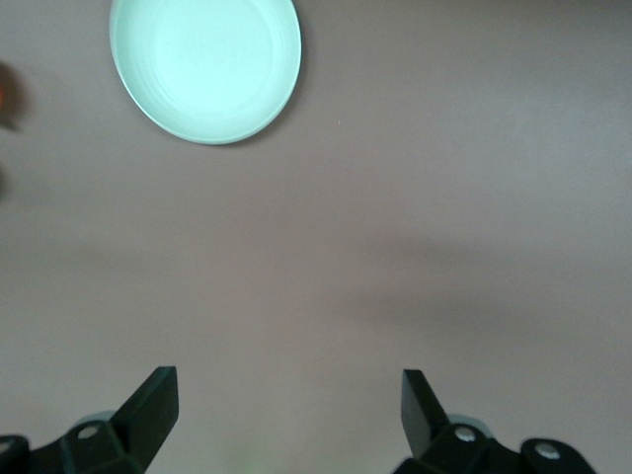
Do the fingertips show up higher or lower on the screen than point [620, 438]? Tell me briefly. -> The fingertips are higher in the 2D image.
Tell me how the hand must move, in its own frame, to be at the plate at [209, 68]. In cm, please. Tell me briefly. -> It's 12.4 centimeters left, 23.7 centimeters up and 35.0 centimeters forward.
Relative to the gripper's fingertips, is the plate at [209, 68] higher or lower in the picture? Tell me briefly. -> The plate at [209, 68] is higher in the picture.
